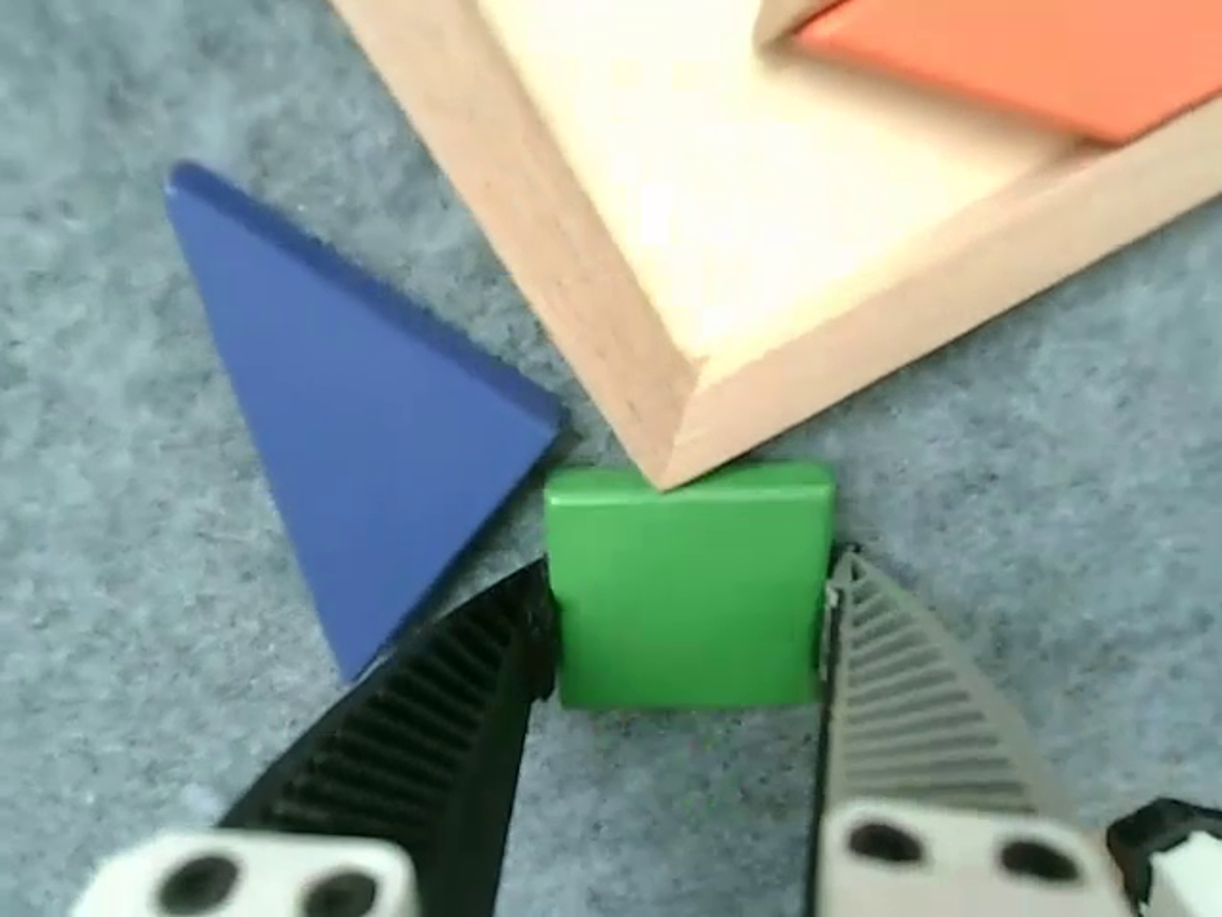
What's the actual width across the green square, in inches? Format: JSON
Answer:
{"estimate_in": 1.3}
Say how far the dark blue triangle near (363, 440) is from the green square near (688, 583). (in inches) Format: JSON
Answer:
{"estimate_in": 1.7}
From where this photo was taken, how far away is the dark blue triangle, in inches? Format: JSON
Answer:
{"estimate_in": 3.7}
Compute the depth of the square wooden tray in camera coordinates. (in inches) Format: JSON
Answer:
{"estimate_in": 3.6}
